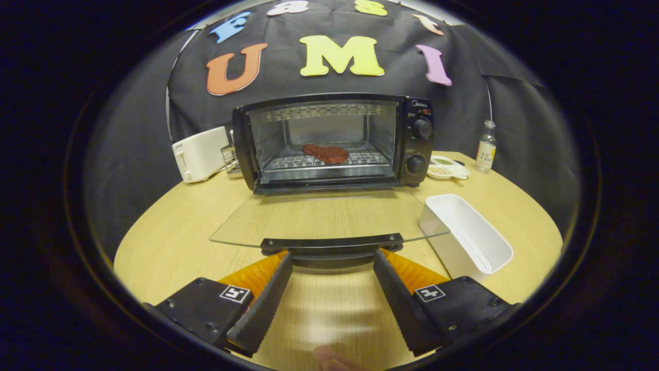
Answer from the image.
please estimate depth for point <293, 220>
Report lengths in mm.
239 millimetres
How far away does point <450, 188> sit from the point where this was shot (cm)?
31.5 centimetres
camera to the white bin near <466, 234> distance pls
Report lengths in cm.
17.8 centimetres
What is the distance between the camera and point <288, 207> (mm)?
269 millimetres
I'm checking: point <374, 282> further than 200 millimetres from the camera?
No
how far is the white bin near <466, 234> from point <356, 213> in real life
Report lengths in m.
0.184 metres
